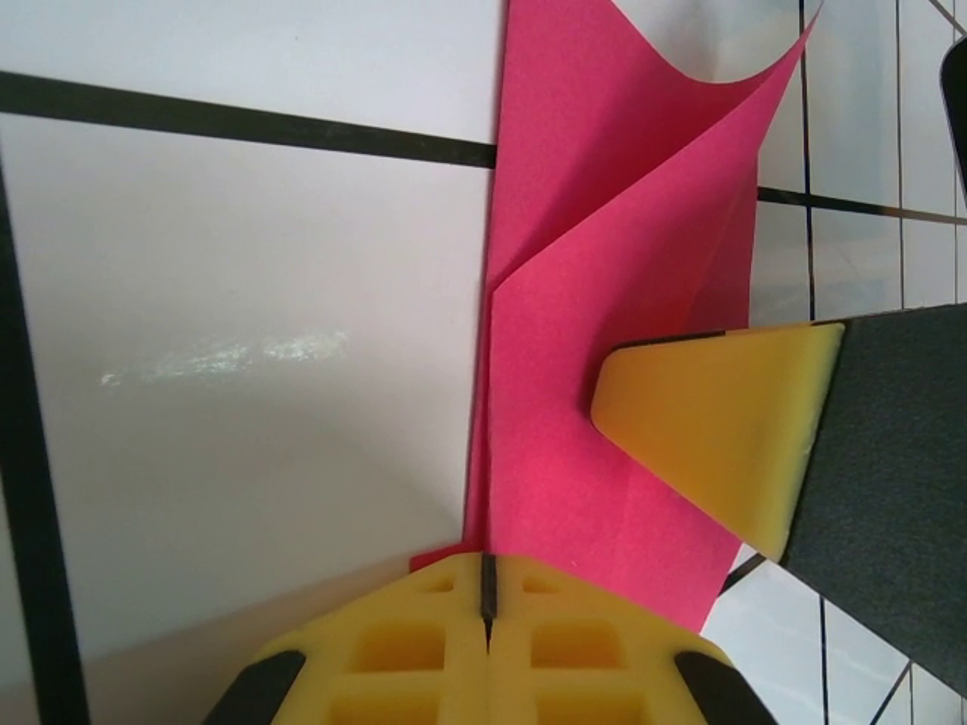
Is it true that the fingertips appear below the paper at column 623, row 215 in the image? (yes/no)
yes
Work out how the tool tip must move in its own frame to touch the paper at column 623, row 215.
right 2.7 cm, up 4.6 cm and forward 5.1 cm
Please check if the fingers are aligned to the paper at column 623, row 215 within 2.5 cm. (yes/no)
no
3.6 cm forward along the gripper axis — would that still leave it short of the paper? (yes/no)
yes
